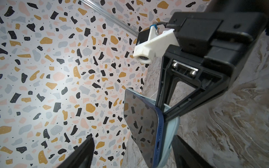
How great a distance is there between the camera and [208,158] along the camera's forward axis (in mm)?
266

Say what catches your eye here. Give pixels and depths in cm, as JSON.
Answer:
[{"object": "pale phone case", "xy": [170, 130], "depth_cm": 11.0}]

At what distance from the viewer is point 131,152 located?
61.0cm

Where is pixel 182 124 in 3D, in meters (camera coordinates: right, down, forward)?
(0.194, 0.130, 0.369)

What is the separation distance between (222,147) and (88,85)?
27.39 inches

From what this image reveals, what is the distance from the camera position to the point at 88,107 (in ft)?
2.12

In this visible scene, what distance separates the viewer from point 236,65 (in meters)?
0.06

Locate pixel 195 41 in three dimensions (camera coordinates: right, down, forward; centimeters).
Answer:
(5.0, -3.5, 7.5)

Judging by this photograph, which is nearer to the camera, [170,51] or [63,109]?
[170,51]

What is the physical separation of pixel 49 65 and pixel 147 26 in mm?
694

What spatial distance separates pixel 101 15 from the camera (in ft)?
2.26

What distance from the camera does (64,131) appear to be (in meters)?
0.59

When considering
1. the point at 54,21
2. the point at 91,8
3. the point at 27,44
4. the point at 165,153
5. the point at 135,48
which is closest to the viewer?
the point at 165,153

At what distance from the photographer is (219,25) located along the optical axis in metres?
0.07

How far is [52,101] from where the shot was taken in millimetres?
574

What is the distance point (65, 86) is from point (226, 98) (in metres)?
0.78

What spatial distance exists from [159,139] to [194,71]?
77 millimetres

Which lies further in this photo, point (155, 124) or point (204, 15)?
point (155, 124)
